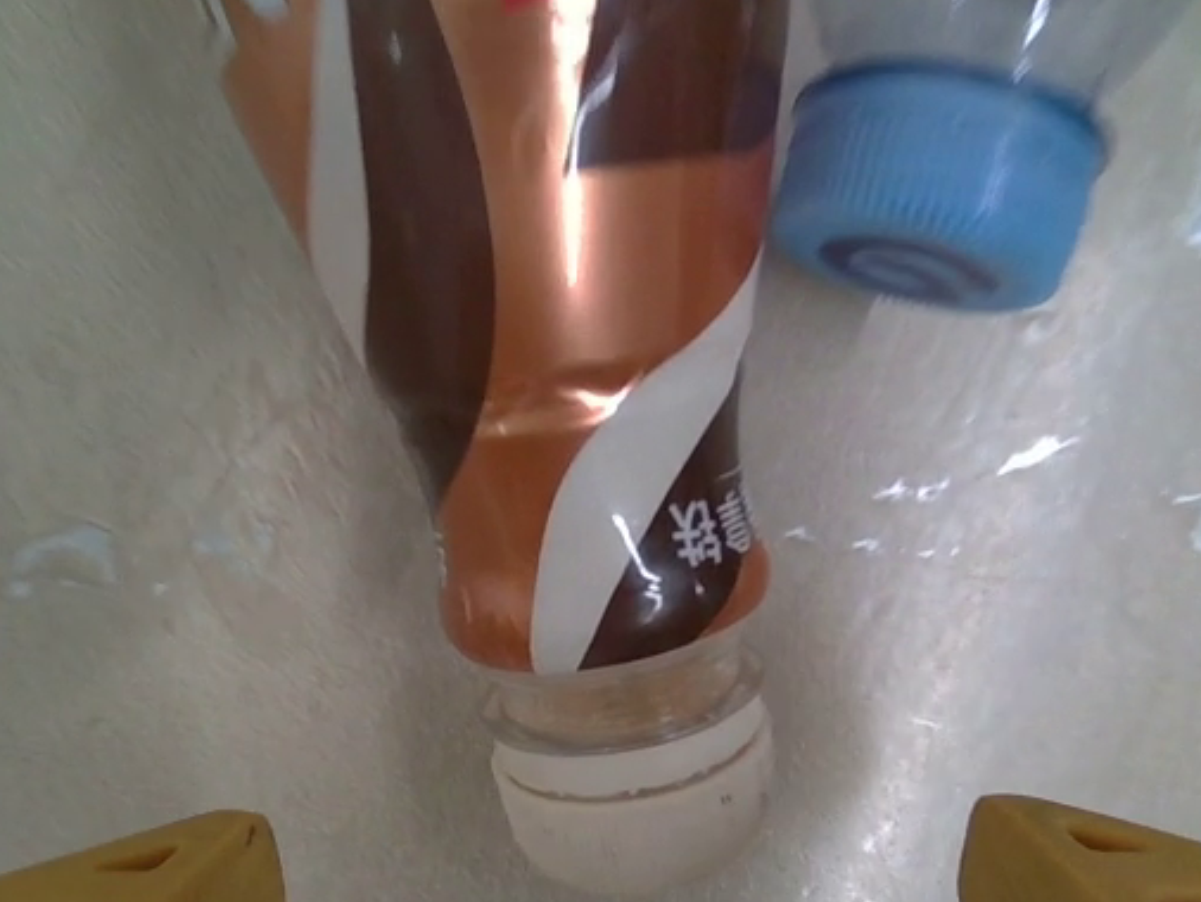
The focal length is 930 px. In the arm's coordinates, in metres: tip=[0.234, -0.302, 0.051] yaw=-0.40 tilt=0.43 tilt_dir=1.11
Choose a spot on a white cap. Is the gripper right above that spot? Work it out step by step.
White cap: pixel (630, 796)
Where the gripper would land: (612, 833)
Error right in the image: about 0.002 m
Error up in the image: about 0.005 m
Image right, in the arm's axes = (cos(yaw), sin(yaw)) = (cos(-0.40), sin(-0.40)) = (0.921, -0.389)
Image up, in the arm's axes = (-sin(yaw), cos(yaw)) = (0.389, 0.921)
Move = error right * image right + error up * image up = 0.002 * (0.921, -0.389) + 0.005 * (0.389, 0.921) = (0.004, 0.004) m
New position = tip + move = (0.234, -0.302) + (0.004, 0.004) = (0.238, -0.298) m
Distance to move = sqrt(0.004^2 + 0.004^2) = 0.006 m
Lined up (within 0.02 m)? 0.006 < 0.02, so yes
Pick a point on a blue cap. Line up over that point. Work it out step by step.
Blue cap: pixel (938, 179)
Where the gripper would land: (612, 833)
Error right in the image: about 0.032 m
Error up in the image: about 0.067 m
Image right, in the arm's axes = (cos(yaw), sin(yaw)) = (cos(-0.40), sin(-0.40)) = (0.921, -0.389)
Image up, in the arm's axes = (-sin(yaw), cos(yaw)) = (0.389, 0.921)
Move = error right * image right + error up * image up = 0.032 * (0.921, -0.389) + 0.067 * (0.389, 0.921) = (0.056, 0.049) m
New position = tip + move = (0.234, -0.302) + (0.056, 0.049) = (0.290, -0.253) m
Distance to move = sqrt(0.056^2 + 0.049^2) = 0.074 m
Lined up already (within 0.02 m)? 0.074 >= 0.02, so no
